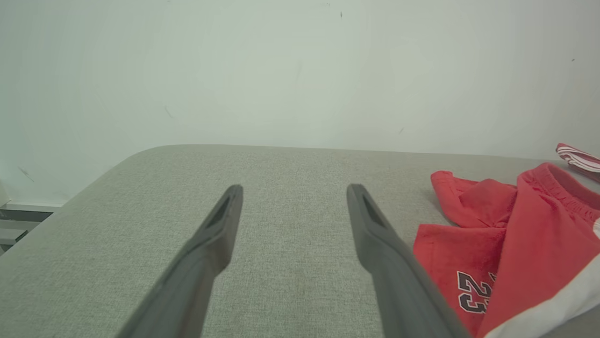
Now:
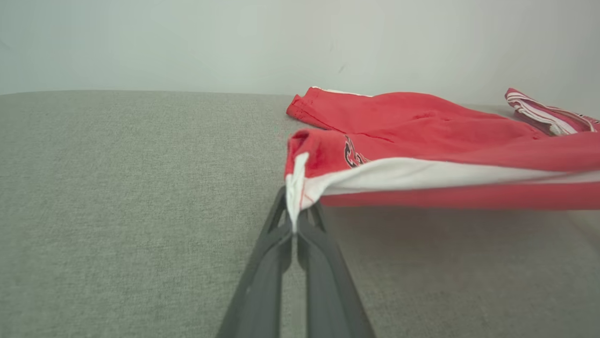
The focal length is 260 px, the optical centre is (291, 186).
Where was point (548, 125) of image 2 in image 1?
[599, 173]
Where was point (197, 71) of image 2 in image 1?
[288, 134]
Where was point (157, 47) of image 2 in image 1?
[264, 117]
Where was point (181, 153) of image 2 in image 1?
[289, 180]
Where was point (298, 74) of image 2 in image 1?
[365, 136]
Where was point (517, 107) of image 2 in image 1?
[568, 160]
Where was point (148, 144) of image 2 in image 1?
[268, 174]
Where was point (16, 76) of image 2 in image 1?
[171, 134]
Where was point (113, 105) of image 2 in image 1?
[242, 152]
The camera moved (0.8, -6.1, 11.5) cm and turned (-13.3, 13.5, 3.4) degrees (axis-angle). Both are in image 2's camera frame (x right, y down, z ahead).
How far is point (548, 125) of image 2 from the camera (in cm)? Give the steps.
In image 1: (599, 173)
Lens distortion: too large to triangulate
Depth by eye ~ 40.2 cm
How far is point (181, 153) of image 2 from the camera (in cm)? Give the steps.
In image 1: (289, 180)
Lens distortion: small
Without the rotation = (289, 180) rotated by (13.3, -13.5, -3.4) degrees = (223, 119)
Shift in x = 223 - 181 = 42 px
Pixels from centre = 223 - 291 = -68 px
Depth = (focal length * move right - pixels from centre * move ahead) / shift = (260 * 0.8 - (-68) * 11.5) / 42 = (208 - (-782)) / 42 = 990 / 42 = 23.6 cm
